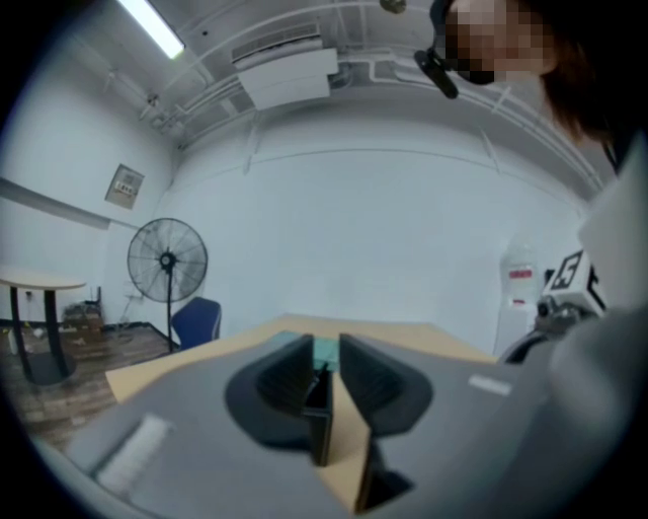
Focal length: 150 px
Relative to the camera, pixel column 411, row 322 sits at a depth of 90.0 cm.
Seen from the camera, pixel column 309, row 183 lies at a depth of 118.4 cm.
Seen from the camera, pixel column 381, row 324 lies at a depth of 87.0 cm.
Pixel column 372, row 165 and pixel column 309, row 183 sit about 54.7 cm from each other.
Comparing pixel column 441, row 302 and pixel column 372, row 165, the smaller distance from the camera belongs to pixel column 441, row 302.
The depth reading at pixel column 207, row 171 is 147.5 cm.
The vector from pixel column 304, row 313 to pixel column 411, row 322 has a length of 73.9 cm.
